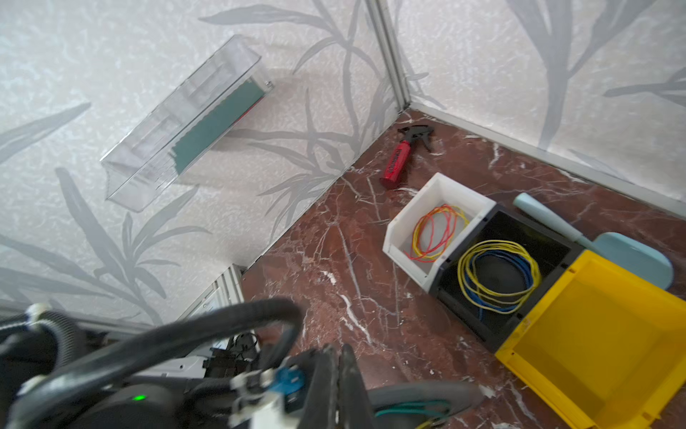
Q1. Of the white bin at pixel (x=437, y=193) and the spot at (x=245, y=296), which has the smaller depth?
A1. the white bin at pixel (x=437, y=193)

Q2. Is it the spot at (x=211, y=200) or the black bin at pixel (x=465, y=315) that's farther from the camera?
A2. the spot at (x=211, y=200)

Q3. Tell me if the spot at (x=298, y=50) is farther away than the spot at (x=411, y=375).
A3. yes

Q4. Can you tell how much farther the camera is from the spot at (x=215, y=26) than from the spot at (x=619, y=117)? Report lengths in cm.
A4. 9.5 centimeters

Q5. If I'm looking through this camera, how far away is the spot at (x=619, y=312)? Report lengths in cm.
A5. 33.7 centimeters

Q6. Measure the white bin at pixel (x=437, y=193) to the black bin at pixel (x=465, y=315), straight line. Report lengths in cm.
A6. 22.2 centimeters

